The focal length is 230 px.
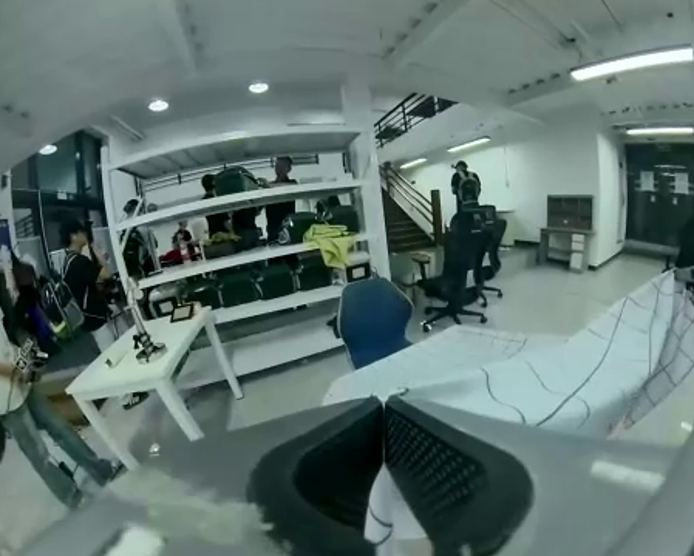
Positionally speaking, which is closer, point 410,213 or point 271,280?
point 271,280

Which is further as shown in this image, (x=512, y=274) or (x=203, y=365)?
(x=512, y=274)

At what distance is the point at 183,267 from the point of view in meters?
1.555

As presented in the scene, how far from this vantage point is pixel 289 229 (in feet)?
5.690

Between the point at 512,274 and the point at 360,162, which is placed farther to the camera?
the point at 512,274

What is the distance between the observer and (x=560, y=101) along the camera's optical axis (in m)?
2.158

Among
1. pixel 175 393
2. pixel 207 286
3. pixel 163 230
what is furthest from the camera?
pixel 163 230

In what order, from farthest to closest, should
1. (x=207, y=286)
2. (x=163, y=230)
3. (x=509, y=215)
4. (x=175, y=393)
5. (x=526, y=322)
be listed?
(x=163, y=230)
(x=509, y=215)
(x=526, y=322)
(x=207, y=286)
(x=175, y=393)

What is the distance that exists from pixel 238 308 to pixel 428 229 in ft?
15.518

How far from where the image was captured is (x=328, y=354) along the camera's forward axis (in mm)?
2053

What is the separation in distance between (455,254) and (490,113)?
10.805 ft

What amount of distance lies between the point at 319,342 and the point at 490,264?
6.555ft

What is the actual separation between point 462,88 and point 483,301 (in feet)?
9.006

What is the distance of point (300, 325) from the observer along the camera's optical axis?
2.334m

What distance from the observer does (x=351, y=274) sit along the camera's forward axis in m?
1.911

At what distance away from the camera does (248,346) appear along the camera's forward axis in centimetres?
205.4

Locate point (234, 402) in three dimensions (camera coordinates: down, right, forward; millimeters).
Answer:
(942, -884, 1604)

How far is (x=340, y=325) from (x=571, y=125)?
15.617ft

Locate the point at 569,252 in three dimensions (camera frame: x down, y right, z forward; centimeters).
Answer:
(-46.9, 383.8, 298.1)

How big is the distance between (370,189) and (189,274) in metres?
1.673

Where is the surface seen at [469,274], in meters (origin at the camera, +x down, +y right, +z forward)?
(-0.035, 1.033, 1.810)

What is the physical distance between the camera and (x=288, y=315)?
7.950 feet

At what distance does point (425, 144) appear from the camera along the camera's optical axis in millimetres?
4753
